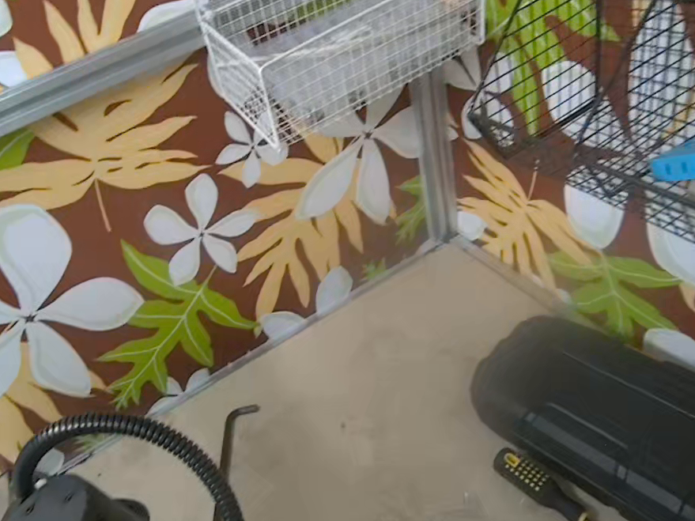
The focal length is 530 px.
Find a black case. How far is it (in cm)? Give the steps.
Pixel: (632, 428)
Edge pixels: (582, 490), (656, 360)
Apparent span = √((656 - 582)² + (490 - 360)²) = 150 px
Real span ≈ 14.3 cm
Distance from the camera = focal length × real span / apparent span = 530 × 14.3 / 150 = 50.5 cm
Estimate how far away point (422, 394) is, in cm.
66.0
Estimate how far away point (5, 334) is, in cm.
65.2
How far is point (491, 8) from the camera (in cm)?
60.1
